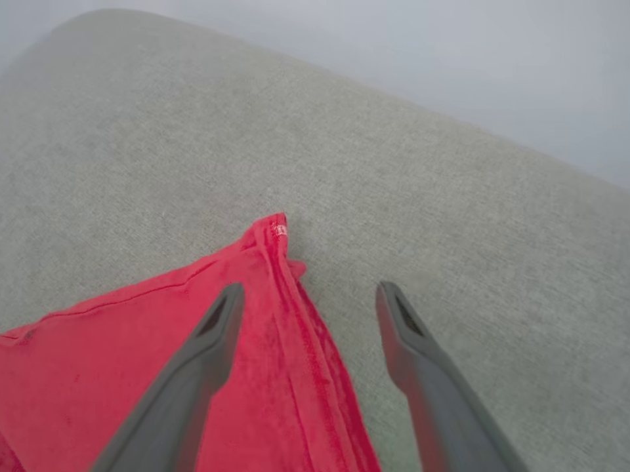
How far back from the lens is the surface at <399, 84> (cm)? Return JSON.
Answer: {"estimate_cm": 42.6}
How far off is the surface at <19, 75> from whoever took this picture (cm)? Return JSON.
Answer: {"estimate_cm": 36.6}
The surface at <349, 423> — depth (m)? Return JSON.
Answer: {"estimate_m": 0.171}
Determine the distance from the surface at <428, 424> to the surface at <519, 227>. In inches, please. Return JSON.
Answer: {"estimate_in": 7.7}
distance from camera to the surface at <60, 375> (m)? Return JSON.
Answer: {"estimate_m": 0.196}
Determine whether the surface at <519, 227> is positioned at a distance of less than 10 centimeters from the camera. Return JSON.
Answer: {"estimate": false}
